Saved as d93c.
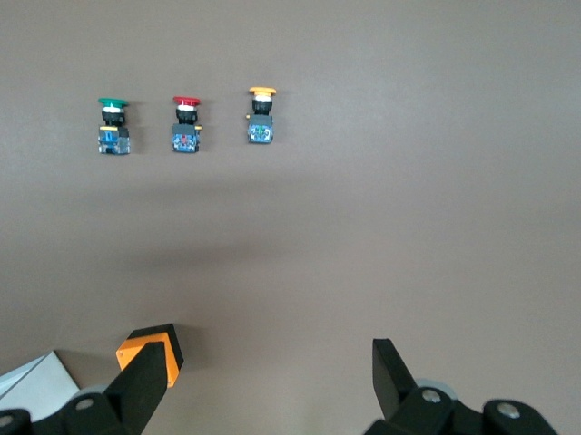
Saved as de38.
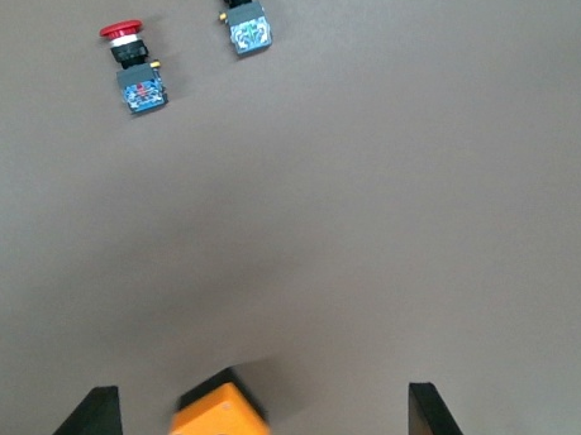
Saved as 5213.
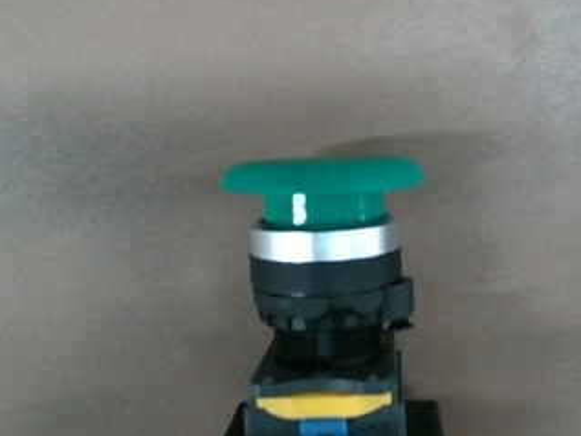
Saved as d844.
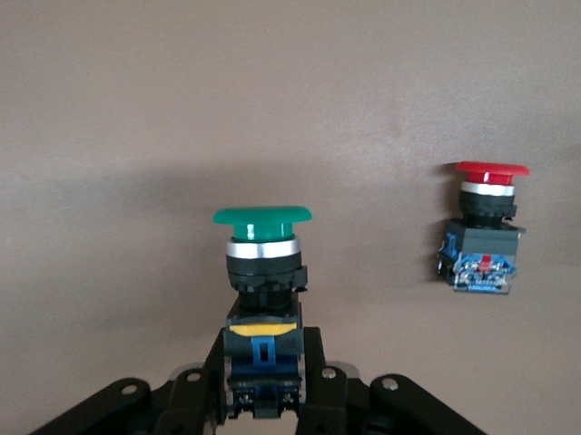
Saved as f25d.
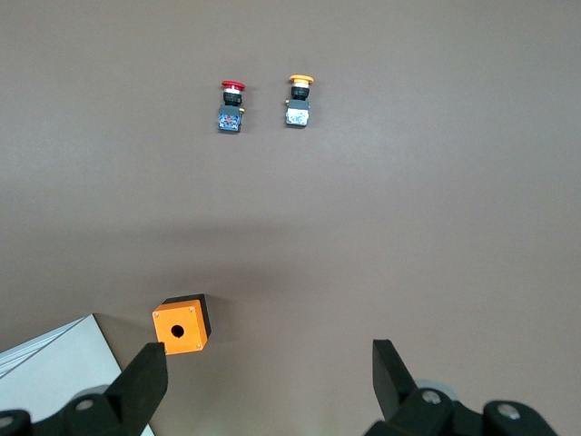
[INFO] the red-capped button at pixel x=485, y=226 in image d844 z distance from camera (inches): 8.1
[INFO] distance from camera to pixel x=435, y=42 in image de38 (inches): 18.8
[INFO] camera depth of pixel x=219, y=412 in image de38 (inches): 19.4
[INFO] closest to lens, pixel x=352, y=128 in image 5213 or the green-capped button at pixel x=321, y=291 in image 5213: green-capped button at pixel x=321, y=291 in image 5213
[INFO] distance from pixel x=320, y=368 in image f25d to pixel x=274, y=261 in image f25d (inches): 8.7
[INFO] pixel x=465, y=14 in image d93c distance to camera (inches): 20.0
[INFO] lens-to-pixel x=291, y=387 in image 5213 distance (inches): 5.0
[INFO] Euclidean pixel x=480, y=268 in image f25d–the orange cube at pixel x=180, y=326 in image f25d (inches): 20.9
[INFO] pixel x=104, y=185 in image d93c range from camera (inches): 21.4
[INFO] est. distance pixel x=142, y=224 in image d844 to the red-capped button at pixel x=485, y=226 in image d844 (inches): 8.6
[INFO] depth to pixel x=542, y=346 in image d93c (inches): 24.7
